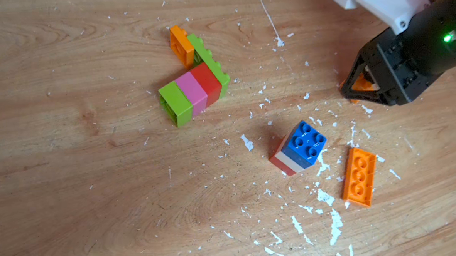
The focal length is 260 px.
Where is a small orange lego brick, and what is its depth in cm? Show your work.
Location: (362, 161)
Opposite edges: (356, 202), (364, 151)
Span in pixels = sqrt((364 - 356)**2 + (202 - 151)**2) = 52 px
Real span ~ 6.3 cm
Depth = focal length * real span / span in pixels = 260 * 6.3 / 52 = 31.5 cm
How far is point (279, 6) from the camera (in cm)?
35.5
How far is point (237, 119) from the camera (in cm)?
30.5
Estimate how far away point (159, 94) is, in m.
0.263
